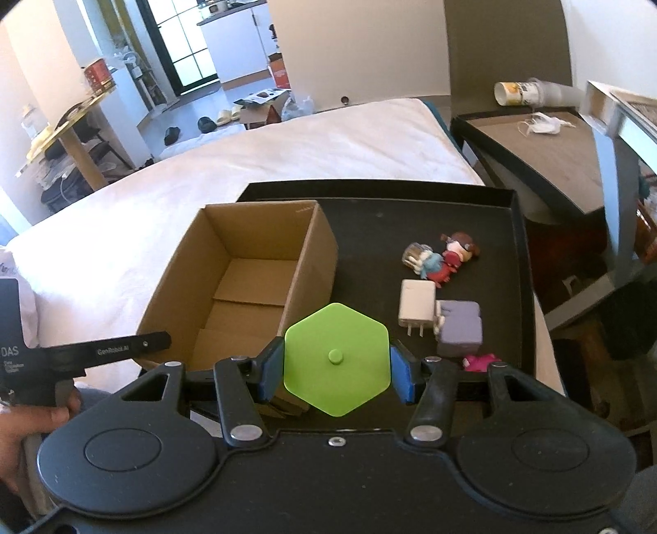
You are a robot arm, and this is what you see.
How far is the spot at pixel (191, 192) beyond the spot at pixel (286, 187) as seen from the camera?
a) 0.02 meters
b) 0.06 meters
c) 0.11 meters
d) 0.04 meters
c) 0.11 meters
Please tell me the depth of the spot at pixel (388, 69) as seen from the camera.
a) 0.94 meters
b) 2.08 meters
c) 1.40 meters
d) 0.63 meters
c) 1.40 meters
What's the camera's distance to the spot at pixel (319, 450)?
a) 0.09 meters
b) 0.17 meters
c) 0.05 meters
c) 0.05 meters
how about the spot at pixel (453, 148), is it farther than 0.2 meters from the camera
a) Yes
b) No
a) Yes
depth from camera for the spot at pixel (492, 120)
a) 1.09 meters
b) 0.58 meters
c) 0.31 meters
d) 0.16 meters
b) 0.58 meters
